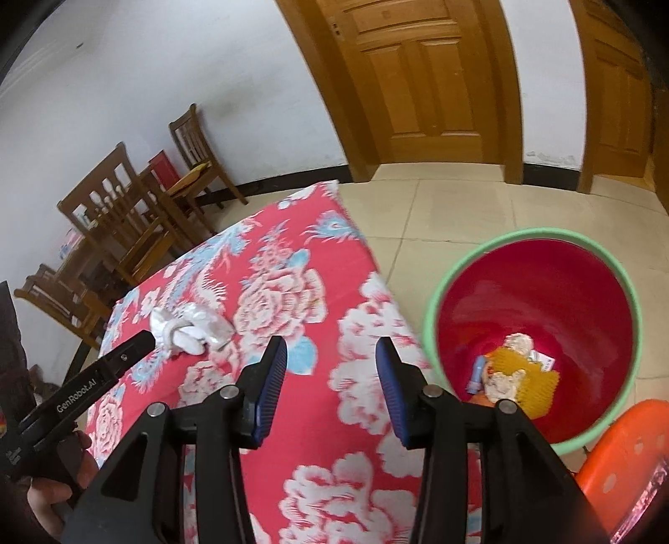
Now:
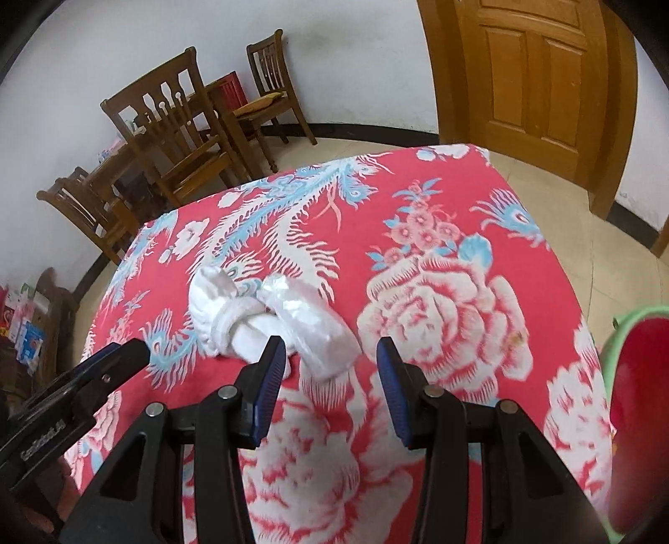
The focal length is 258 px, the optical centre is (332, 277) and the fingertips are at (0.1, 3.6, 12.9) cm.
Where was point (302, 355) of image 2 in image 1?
[208, 341]
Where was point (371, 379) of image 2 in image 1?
[240, 343]
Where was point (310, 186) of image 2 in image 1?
[215, 250]
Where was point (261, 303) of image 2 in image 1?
[186, 321]
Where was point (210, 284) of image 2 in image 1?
[159, 316]
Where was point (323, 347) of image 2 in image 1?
[210, 329]
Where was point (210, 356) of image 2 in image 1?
[167, 358]
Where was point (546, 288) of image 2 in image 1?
[344, 265]
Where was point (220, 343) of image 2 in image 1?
[168, 343]
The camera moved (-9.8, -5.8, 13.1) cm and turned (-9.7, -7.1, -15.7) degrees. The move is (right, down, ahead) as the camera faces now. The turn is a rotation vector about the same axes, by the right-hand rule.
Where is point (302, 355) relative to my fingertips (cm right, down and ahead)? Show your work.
In image 1: (208, 341)
Lens distortion: significant, but it mostly cancels in the depth
With the camera's turn undone = (208, 341) rotated by (9.7, 7.1, 15.7) degrees = (241, 265)
Parallax in y = 265 − 355 = -90 px
Pixels from centre = 265 − 277 = -12 px
Depth = (focal length × move down − pixels from centre × move ahead) ÷ parallax = (258 × (-5.8) − (-12) × 13.1) ÷ (-90) = (-1496.4 − (-157.2)) ÷ (-90) = -1339.2 ÷ (-90) = 14.9 cm
Right of the camera ≈ -1.8 cm
Down from the camera ≈ 4.7 cm
From the fingertips = (right, down, depth) − fingertips = (-1.8, 4.7, 14.9) − (0.1, 3.6, 12.9) = (-1.9, 1.1, 2.0) cm
Between the fingers? no
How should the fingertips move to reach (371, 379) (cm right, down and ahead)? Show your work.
In image 1: (240, 343)
Lens distortion: too large to triangulate
Depth by eye ≈ 14.0 cm
Right of the camera ≈ 2.3 cm
Down from the camera ≈ 5.9 cm
From the fingertips = (right, down, depth) − fingertips = (2.3, 5.9, 14.0) − (0.1, 3.6, 12.9) = (2.2, 2.3, 1.1) cm
Between the fingers? no
